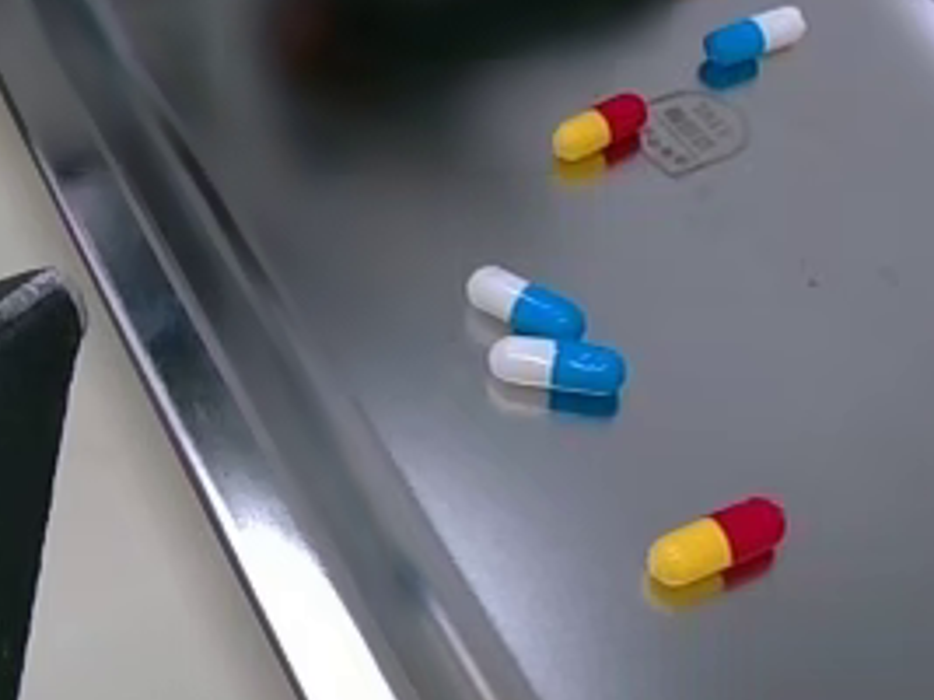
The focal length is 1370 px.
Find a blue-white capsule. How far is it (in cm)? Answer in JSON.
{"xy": [582, 369], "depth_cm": 21.1}
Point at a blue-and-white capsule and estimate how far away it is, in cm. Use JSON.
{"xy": [771, 33], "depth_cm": 27.8}
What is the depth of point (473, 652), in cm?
18.4
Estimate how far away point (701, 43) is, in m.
0.28
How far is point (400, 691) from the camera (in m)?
0.15
